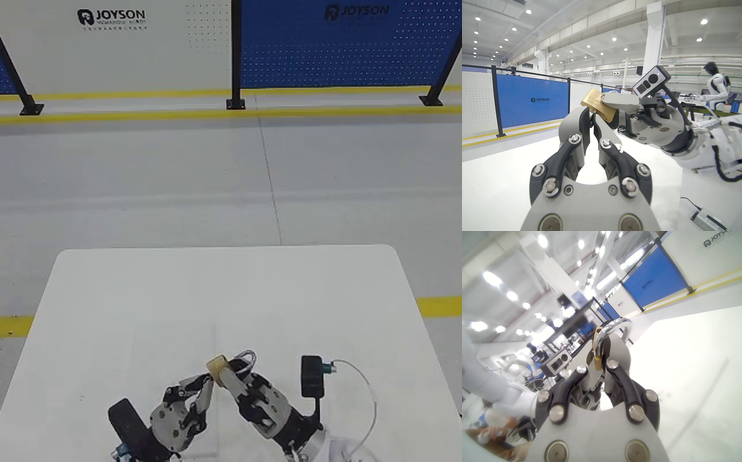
[INFO] the spot at (508, 115) depth from viewpoint: 1816 mm
[INFO] range to the spot at (497, 160): 378 mm
[INFO] the spot at (507, 115) range from camera: 1812 mm
[INFO] measured depth of the spot at (500, 185): 278 mm
[INFO] the spot at (493, 97) depth value: 1606 mm
